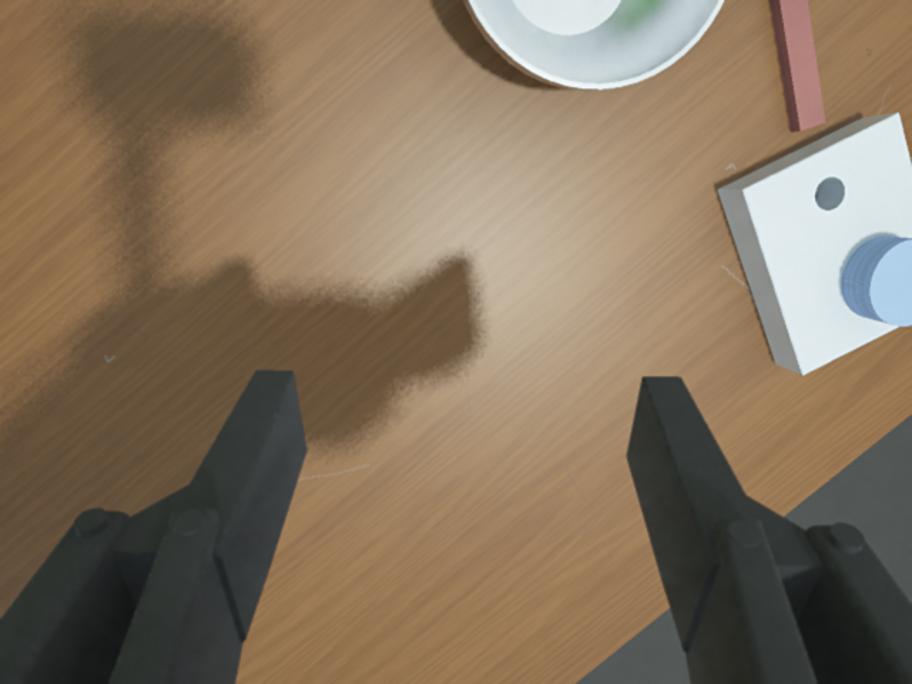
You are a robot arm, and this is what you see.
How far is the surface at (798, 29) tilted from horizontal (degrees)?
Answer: 0
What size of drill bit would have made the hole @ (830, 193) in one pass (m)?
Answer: 0.013
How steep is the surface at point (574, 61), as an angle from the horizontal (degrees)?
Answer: 42
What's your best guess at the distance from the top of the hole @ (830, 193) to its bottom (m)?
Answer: 0.015
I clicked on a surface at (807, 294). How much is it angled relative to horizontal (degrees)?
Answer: 0
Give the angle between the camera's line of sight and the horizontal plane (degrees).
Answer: 74
